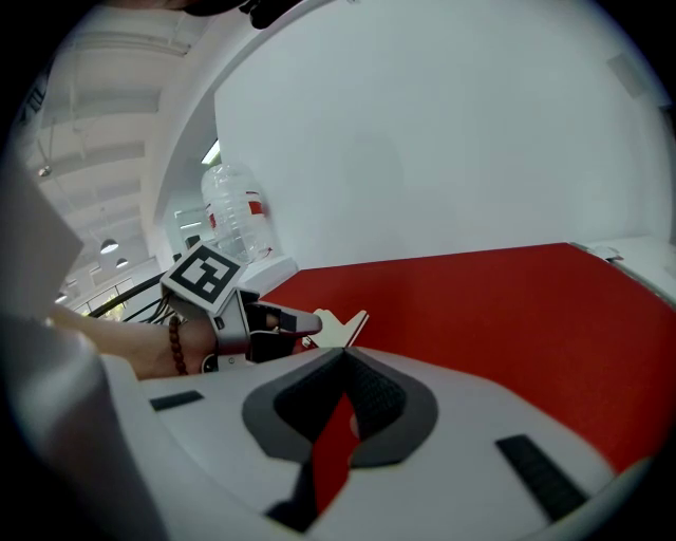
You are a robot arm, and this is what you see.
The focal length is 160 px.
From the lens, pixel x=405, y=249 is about 55.9 cm away.
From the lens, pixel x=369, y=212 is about 56.2 cm away.
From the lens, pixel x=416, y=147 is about 41.8 cm away.
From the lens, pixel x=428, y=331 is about 23.7 cm away.
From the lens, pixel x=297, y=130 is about 53.3 cm away.
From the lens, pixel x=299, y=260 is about 76.7 cm away.
